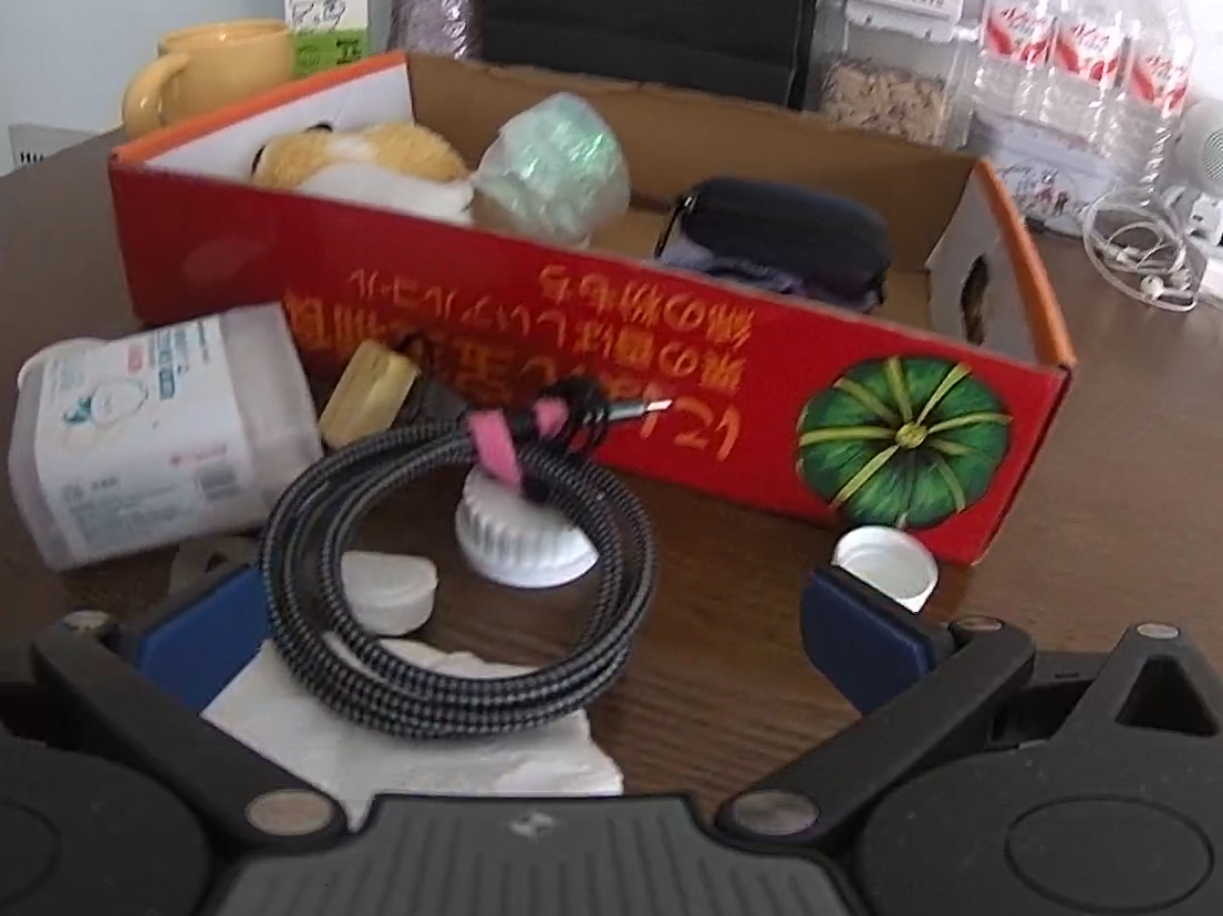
Question: What's the biggest dimension of the white ridged cap at x=511, y=539 (inches)?
Answer: 1.4 inches

Question: Jaw opening for the white ridged cap at x=511, y=539 (inches)?
Answer: 0.9 inches

Question: Which sits in front relative to the camera, the red cardboard box or the dark pouch at x=831, y=240?
Answer: the red cardboard box

